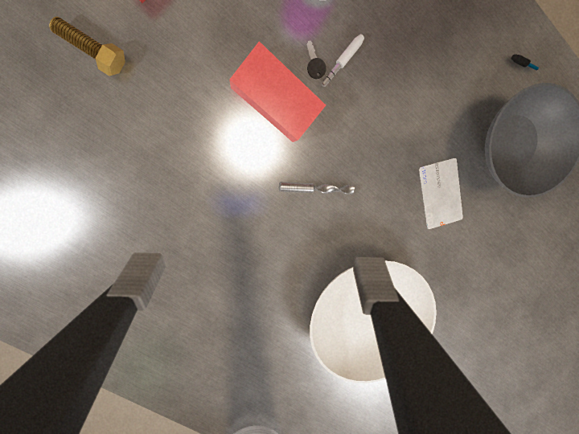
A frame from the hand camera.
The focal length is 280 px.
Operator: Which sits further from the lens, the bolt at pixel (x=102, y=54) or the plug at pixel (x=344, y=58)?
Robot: the plug
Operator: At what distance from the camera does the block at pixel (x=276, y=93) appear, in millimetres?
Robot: 292 mm
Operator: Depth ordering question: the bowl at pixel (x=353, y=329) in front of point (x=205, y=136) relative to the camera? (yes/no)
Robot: no
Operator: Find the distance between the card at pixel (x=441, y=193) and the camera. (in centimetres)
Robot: 38.0 cm
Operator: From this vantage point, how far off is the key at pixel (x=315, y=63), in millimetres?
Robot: 322 mm
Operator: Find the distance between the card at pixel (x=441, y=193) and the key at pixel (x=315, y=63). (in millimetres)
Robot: 232 mm
